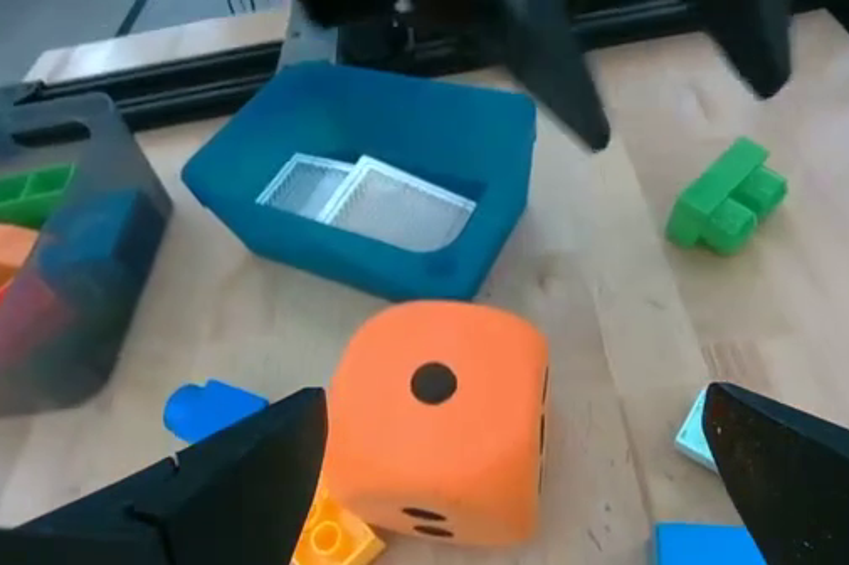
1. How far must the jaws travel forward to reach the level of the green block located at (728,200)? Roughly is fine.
Approx. 20 cm.
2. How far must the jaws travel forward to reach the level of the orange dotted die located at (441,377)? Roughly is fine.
Approx. 8 cm.
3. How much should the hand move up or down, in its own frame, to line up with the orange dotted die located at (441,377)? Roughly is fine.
Down: 4 cm.
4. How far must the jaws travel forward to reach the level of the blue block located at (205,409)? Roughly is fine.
Approx. 14 cm.
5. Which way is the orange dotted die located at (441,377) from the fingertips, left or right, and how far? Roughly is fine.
Left: 2 cm.
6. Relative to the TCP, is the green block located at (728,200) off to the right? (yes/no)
Yes.
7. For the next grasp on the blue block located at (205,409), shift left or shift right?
Left.
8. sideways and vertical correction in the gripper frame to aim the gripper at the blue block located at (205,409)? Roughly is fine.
Left: 14 cm; down: 8 cm.
